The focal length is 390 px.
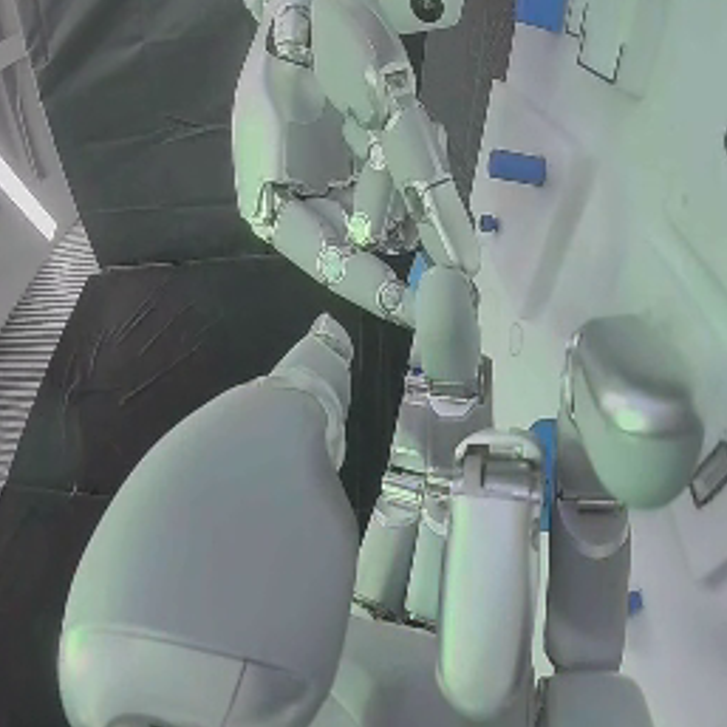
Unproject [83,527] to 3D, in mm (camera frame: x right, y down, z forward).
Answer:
(-723, 336, 787)

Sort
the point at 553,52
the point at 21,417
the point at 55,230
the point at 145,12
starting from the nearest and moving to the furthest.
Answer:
the point at 553,52, the point at 145,12, the point at 21,417, the point at 55,230

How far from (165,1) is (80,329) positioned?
916mm

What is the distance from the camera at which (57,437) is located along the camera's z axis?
3.037 feet

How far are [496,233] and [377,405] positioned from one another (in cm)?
63.3

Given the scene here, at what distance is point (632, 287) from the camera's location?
167 mm

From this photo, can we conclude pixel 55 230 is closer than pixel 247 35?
No

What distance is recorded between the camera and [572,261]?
22.3 cm

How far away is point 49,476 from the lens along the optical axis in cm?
86.2

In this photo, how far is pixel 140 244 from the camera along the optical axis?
3.930 ft

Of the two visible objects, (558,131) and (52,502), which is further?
(52,502)

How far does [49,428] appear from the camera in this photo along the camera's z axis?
3.092 ft

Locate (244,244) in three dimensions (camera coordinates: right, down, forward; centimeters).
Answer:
(-39.0, -31.9, 120.6)

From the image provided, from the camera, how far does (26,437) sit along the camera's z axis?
93.1 cm

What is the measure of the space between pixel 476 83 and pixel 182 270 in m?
1.123

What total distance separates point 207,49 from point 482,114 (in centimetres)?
87.7

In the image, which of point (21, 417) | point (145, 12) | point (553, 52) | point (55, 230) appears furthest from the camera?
point (55, 230)

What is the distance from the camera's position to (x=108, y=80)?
0.882 meters

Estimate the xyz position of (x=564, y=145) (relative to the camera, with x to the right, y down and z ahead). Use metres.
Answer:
(0.134, -0.116, 0.222)

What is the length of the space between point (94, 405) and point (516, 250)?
1.166m

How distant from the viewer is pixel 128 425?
3.059ft

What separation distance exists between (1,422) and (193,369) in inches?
32.59

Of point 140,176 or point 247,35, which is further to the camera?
point 140,176
